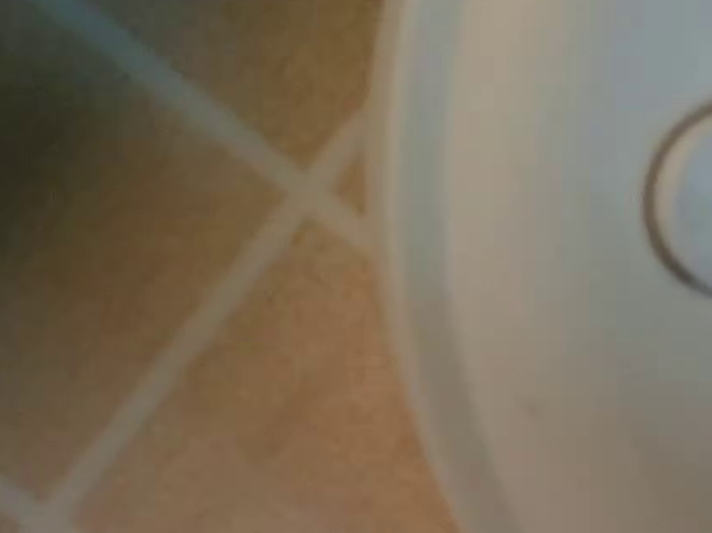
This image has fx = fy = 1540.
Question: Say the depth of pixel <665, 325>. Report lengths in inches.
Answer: It's roughly 4.1 inches from the lens.

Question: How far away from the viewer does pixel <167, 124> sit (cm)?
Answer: 13.2 centimeters, roughly.

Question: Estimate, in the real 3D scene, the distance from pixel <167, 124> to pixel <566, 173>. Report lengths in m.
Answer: Best guess: 0.042 meters.

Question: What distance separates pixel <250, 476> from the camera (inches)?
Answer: Around 5.5 inches.

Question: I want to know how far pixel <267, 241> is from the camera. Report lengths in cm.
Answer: It's roughly 13.5 centimeters from the lens.

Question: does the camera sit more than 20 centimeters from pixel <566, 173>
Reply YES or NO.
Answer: NO

